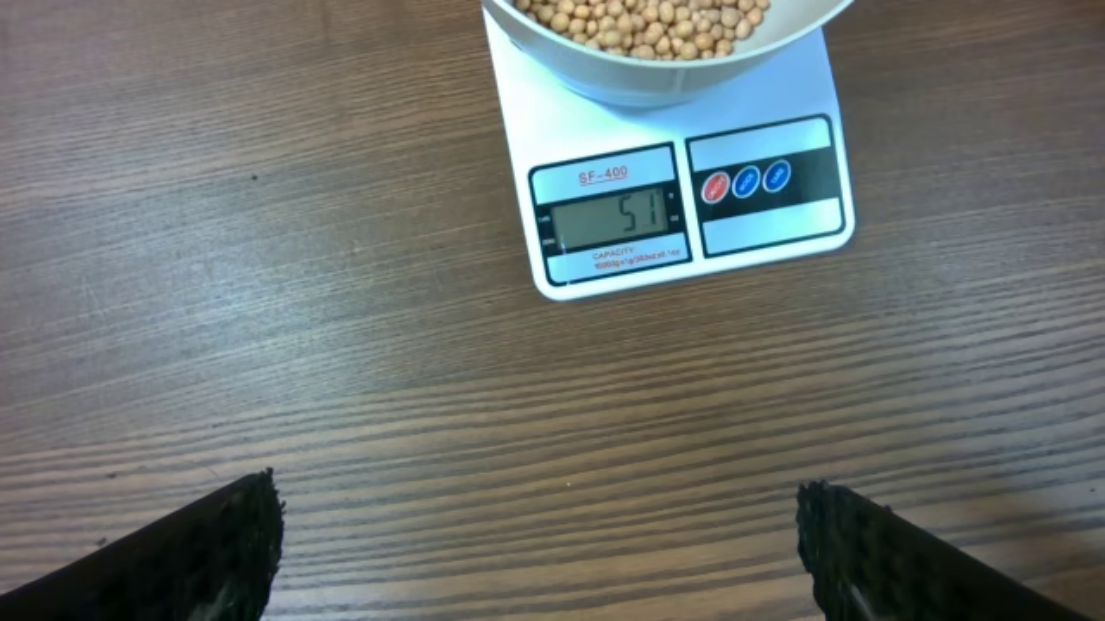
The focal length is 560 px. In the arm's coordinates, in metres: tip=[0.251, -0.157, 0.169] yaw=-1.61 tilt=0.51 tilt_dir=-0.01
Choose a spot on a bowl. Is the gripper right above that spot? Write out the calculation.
Bowl: pixel (618, 80)
Where the gripper would land: (558, 402)
Gap right in the image ≈ 0.020 m
Gap up in the image ≈ 0.119 m
Image right, in the arm's axes = (cos(yaw), sin(yaw)) = (cos(-1.61), sin(-1.61)) = (-0.039, -0.999)
Image up, in the arm's axes = (-sin(yaw), cos(yaw)) = (0.999, -0.039)
Move = gap right * image right + gap up * image up = 0.020 * (-0.039, -0.999) + 0.119 * (0.999, -0.039) = (0.118, -0.025) m
Target = tip + move = (0.251, -0.157) + (0.118, -0.025) = (0.369, -0.182) m
Length of the move = sqrt(0.118^2 + (-0.025)^2) = 0.121 m
Lined up (within 0.02 m)? 0.121 >= 0.02, so no
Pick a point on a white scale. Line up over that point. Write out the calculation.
White scale: pixel (696, 188)
Where the gripper would land: (558, 402)
Gap right in the image ≈ 0.063 m
Gap up in the image ≈ 0.100 m
Image right, in the arm's axes = (cos(yaw), sin(yaw)) = (cos(-1.61), sin(-1.61)) = (-0.039, -0.999)
Image up, in the arm's axes = (-sin(yaw), cos(yaw)) = (0.999, -0.039)
Move = gap right * image right + gap up * image up = 0.063 * (-0.039, -0.999) + 0.100 * (0.999, -0.039) = (0.097, -0.067) m
Target = tip + move = (0.251, -0.157) + (0.097, -0.067) = (0.348, -0.224) m
Length of the move = sqrt(0.097^2 + (-0.067)^2) = 0.118 m
Lined up already (within 0.02 m)? 0.118 >= 0.02, so no
